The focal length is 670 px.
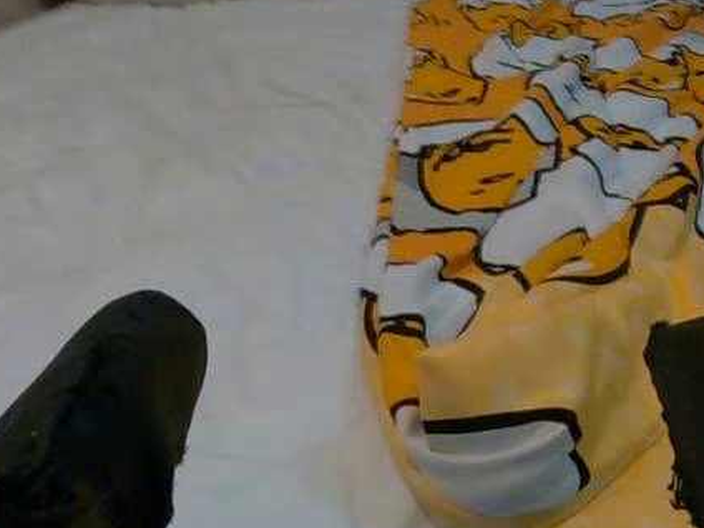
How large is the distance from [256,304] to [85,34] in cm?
79.3

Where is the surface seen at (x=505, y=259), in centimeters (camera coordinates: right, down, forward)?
(9.2, -0.2, 40.1)

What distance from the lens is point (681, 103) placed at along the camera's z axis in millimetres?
598

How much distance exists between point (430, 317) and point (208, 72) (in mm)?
572

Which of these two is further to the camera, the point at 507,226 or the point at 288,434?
the point at 507,226

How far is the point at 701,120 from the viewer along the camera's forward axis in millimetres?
569

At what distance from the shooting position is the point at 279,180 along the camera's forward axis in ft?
1.807

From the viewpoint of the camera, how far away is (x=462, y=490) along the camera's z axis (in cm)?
24.4

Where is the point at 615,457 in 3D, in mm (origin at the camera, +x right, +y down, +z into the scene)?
(102, 75, 257)

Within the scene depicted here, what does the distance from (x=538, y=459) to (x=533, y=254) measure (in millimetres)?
175

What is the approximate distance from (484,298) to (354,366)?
0.077 meters

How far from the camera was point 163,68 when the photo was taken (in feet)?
2.772

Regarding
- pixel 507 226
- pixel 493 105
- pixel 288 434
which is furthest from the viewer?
pixel 493 105

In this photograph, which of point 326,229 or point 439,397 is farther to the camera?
point 326,229

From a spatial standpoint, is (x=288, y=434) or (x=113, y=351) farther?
(x=288, y=434)

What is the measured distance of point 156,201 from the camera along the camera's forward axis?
1.758 feet

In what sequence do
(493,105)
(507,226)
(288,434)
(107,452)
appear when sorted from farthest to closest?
(493,105)
(507,226)
(288,434)
(107,452)

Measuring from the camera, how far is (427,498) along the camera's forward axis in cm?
26.2

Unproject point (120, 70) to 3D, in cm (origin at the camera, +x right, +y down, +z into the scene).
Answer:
(-28.8, -24.0, 85.1)

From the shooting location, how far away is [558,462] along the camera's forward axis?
23.9 centimetres

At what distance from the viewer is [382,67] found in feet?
2.561

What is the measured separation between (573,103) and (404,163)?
0.178m

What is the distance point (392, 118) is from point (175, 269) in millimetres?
280
